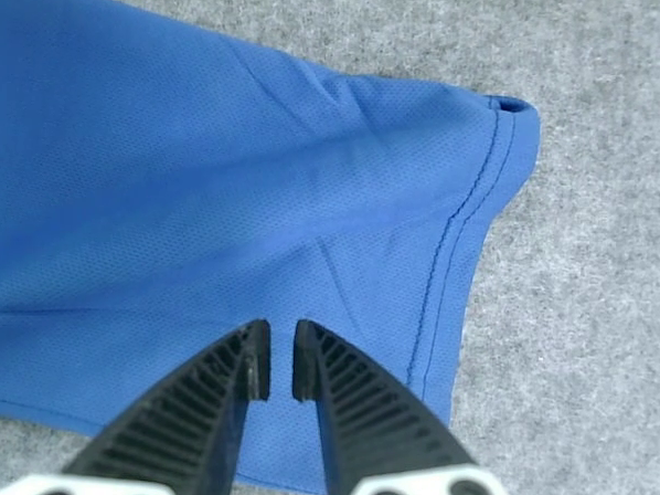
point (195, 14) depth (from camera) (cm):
19
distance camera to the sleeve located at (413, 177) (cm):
16
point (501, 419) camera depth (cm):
18
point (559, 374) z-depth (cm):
19
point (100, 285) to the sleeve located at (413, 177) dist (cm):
11
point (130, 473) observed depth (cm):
8
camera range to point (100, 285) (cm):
17
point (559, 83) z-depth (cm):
19
